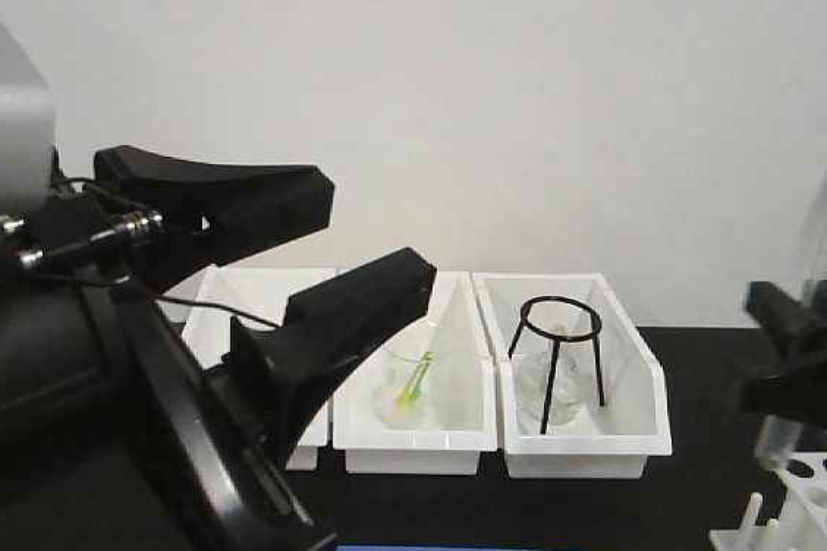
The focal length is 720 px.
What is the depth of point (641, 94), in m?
0.838
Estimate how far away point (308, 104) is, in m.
0.842
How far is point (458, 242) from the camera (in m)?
0.909
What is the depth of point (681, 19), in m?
0.802
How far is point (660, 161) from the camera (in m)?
0.870
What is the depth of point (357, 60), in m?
0.822
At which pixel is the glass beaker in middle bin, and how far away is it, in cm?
(417, 406), 80.5 cm
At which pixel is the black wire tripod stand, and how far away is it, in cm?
(524, 323), 86.2 cm
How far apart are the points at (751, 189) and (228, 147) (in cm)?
63.4
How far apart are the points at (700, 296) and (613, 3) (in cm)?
40.1
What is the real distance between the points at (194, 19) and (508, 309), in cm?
49.2
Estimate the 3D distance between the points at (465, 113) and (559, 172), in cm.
13.7
